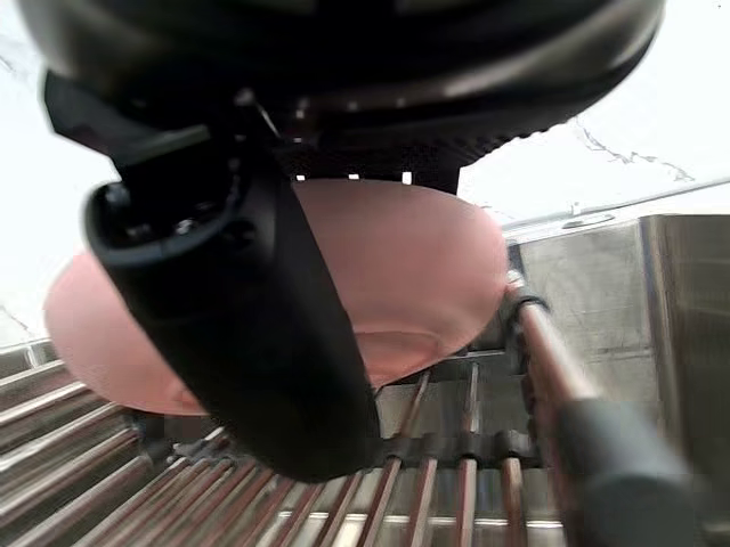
### Give me the depth of the pink cup located at (422, 275).
Approximately 0.10 metres

### Compared with the spot at pixel (606, 122), is the spot at pixel (153, 250) closer to the camera?
Yep

### What is the distance between the camera and the spot at pixel (556, 186)?
Approximately 0.31 metres

### How far are the pink cup located at (422, 275) and the spot at pixel (153, 250) from each other?
Approximately 0.07 metres

### Range to the spot at pixel (598, 414)?
Approximately 0.05 metres

